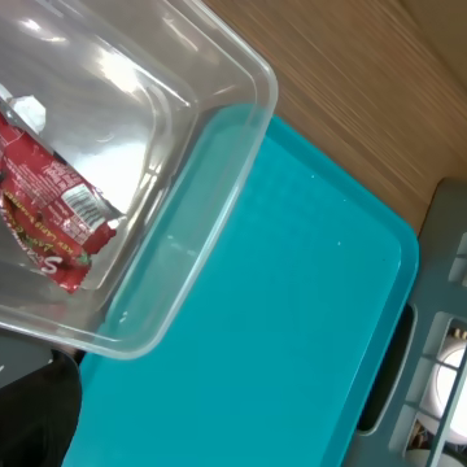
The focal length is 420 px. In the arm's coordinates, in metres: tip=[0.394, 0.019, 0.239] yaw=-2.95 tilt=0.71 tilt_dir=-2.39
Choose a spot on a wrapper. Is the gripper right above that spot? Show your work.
Wrapper: at (29, 195)
Where the gripper would land: (83, 257)
Gap right in the image: about -0.029 m
Gap up in the image: about 0.040 m
Image right, in the arm's axes = (cos(yaw), sin(yaw)) = (cos(-2.95), sin(-2.95)) = (-0.982, -0.190)
Image up, in the arm's axes = (-sin(yaw), cos(yaw)) = (0.190, -0.982)
Move = gap right * image right + gap up * image up = -0.029 * (-0.982, -0.190) + 0.040 * (0.190, -0.982) = (0.036, -0.034) m
Goal = tip + move = (0.394, 0.019) + (0.036, -0.034) = (0.430, -0.015) m
Distance to move = sqrt(0.036^2 + (-0.034)^2) = 0.050 m
Lined up (within 0.02 m)? 0.050 >= 0.02, so no
